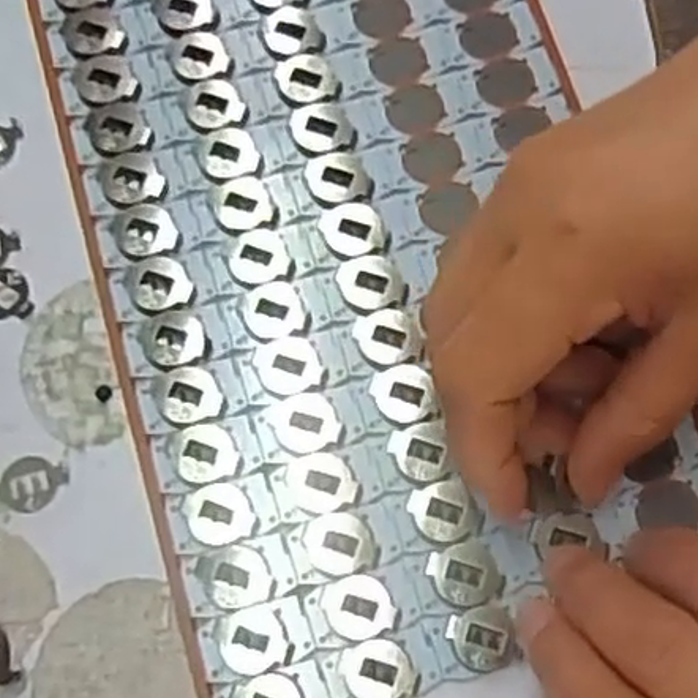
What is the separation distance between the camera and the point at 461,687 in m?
0.272

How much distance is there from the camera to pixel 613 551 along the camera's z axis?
278mm

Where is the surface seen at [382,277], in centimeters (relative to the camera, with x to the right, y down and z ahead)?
(1.1, -2.1, 31.1)

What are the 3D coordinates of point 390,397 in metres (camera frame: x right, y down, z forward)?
(0.012, 0.014, 0.297)

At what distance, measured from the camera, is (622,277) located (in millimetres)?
224

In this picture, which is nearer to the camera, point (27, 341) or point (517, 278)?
point (517, 278)

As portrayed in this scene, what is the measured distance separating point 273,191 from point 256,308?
4.0 centimetres

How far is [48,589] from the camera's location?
0.292m

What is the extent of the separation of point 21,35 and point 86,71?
0.029m

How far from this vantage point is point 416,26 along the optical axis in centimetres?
34.5

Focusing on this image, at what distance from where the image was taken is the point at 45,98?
0.345 metres

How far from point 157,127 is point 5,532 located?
0.433 ft

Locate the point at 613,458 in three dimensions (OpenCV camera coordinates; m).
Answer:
(0.069, 0.029, 0.263)

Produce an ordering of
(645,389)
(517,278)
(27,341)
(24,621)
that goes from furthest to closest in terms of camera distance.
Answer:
(27,341), (24,621), (645,389), (517,278)

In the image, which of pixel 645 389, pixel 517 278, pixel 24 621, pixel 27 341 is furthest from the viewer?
pixel 27 341

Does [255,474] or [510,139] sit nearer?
[255,474]

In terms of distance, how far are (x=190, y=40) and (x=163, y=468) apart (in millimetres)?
140

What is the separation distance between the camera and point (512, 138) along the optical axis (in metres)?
0.327

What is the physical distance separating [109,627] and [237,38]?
189 mm

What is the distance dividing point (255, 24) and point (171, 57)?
2.9 centimetres

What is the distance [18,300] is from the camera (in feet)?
1.066

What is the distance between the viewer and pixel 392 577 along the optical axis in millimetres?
282
